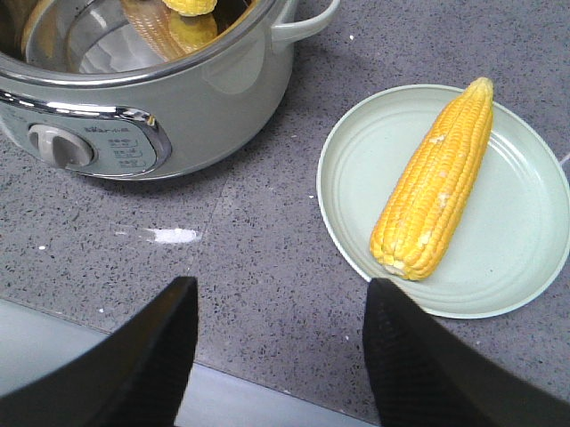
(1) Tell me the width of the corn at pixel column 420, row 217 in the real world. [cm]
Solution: 4.8 cm
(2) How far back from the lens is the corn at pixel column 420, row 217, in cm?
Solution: 31.2 cm
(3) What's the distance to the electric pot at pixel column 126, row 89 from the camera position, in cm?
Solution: 25.3 cm
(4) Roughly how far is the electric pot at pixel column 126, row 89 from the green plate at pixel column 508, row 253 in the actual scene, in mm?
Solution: 299 mm
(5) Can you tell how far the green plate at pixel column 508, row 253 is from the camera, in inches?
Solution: 13.6 in
